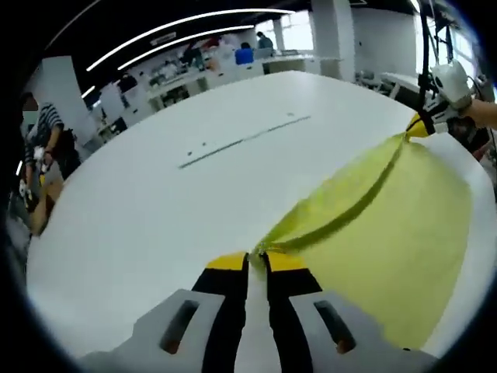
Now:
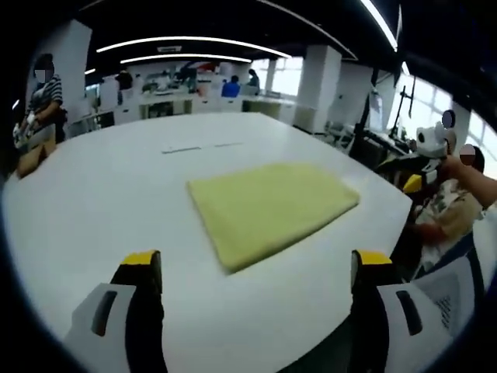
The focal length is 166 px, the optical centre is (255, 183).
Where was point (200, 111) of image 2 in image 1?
[219, 85]
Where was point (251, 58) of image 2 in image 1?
[252, 23]
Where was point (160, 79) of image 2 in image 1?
[165, 69]
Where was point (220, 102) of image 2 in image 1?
[237, 71]
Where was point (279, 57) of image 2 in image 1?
[281, 15]
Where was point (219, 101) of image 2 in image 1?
[236, 70]
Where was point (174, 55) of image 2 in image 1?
[171, 43]
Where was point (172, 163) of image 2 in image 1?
[202, 192]
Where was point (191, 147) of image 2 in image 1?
[227, 142]
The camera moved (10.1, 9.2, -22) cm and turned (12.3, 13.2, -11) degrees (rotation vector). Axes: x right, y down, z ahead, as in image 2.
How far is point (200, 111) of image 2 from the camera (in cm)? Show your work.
Same point in image 1: (219, 85)
Lens distortion: too large to triangulate
Depth ≈ 219.1 cm
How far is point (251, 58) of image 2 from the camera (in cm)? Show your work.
Same point in image 1: (252, 23)
Lens distortion: too large to triangulate
Depth ≈ 529.0 cm
